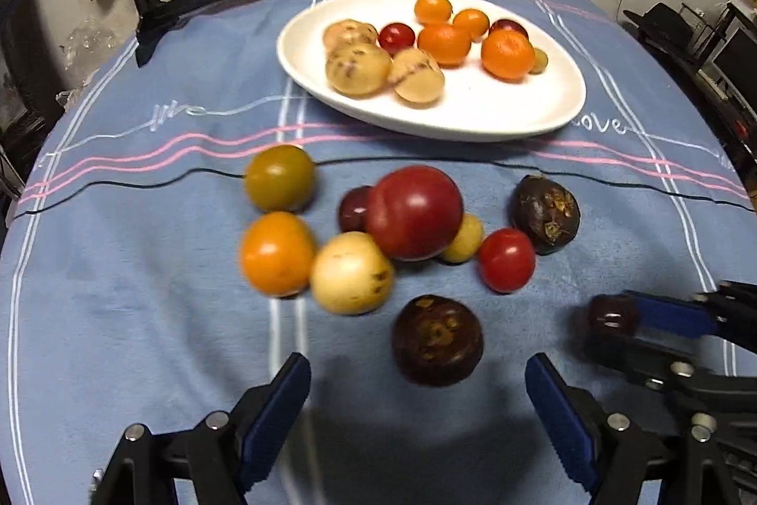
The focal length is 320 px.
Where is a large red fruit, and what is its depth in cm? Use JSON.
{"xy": [414, 213], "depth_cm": 12.0}
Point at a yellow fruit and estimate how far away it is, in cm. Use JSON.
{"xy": [352, 273], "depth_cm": 12.6}
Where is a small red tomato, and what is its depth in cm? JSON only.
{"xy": [507, 260], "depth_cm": 14.7}
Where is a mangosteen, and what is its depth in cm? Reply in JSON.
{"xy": [546, 214], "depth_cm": 16.0}
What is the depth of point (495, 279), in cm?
15.2
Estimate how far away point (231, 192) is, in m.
0.167
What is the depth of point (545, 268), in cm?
17.3
